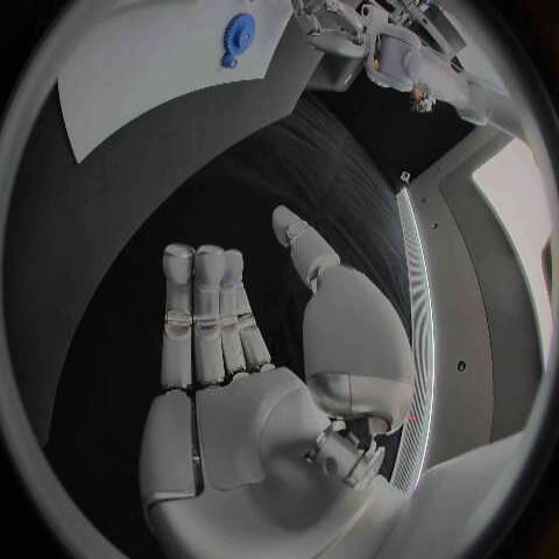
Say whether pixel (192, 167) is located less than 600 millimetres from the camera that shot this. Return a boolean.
true
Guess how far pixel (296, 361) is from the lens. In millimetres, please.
approx. 568 millimetres
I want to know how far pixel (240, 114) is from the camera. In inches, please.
approx. 12.3 inches
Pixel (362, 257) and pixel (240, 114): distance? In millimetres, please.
approx. 1051 millimetres
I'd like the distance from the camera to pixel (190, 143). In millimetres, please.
approx. 232 millimetres
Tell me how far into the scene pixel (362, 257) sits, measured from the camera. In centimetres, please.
approx. 103.8 centimetres
